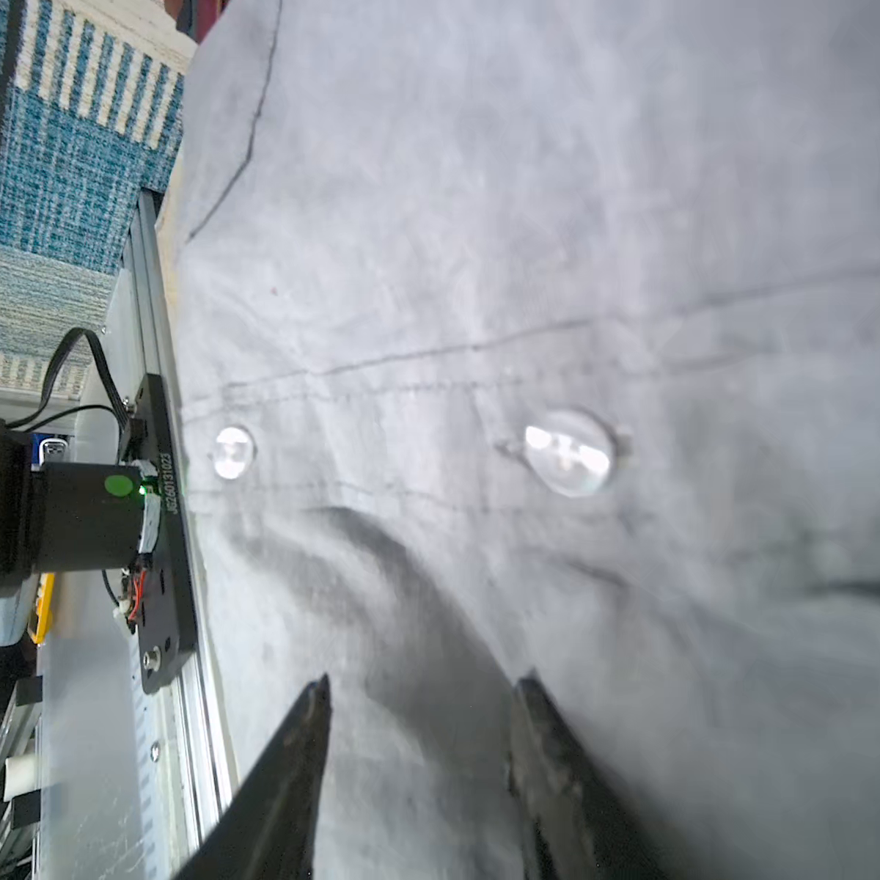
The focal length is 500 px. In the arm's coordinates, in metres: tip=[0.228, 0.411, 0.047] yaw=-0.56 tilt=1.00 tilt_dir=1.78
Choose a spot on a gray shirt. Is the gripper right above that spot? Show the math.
Gray shirt: pixel (759, 230)
Going straight down, the gripper lands at: (500, 687)
Error right in the image ≈ 0.062 m
Error up in the image ≈ 0.068 m
Image right, in the arm's axes = (cos(yaw), sin(yaw)) = (cos(-0.56), sin(-0.56)) = (0.847, -0.531)
Image up, in the arm's axes = (-sin(yaw), cos(yaw)) = (0.531, 0.847)
Move = error right × image right + error up × image up = 0.062 × (0.847, -0.531) + 0.068 × (0.531, 0.847) = (0.089, 0.025) m
Target = tip + move = (0.228, 0.411) + (0.089, 0.025) = (0.317, 0.436) m
Length of the move = √(0.089² + 0.025²) = 0.092 m
Lined up (within 0.02 m)? 0.092 ≥ 0.02, so no
